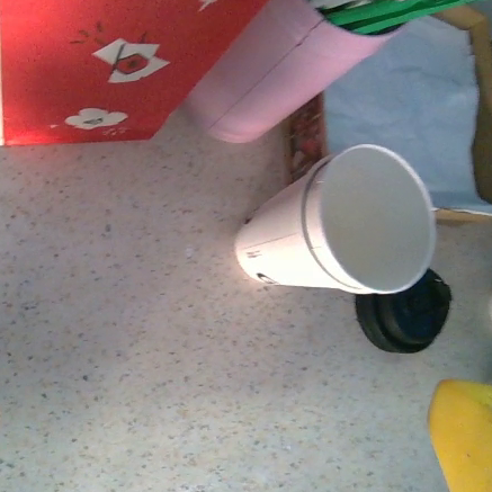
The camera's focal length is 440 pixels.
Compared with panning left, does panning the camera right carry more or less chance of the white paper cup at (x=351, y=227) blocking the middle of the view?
more
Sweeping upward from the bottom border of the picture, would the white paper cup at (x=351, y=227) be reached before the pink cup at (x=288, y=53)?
yes
